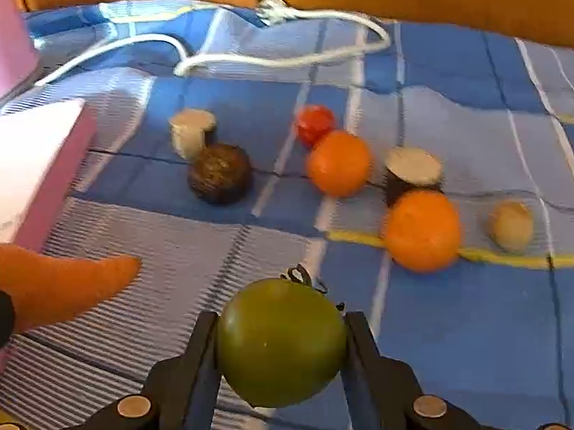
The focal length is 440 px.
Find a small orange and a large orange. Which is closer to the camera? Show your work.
Small orange: pixel (421, 232), depth ≈ 19.8 cm
Large orange: pixel (338, 165), depth ≈ 24.1 cm
Depths: 19.8 < 24.1
Answer: small orange
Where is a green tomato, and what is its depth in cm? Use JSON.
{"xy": [279, 340], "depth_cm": 9.7}
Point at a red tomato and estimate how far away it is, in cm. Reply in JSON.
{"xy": [315, 120], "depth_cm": 28.5}
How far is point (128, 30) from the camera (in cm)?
49.9
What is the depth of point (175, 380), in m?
0.085
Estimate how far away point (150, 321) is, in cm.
20.2
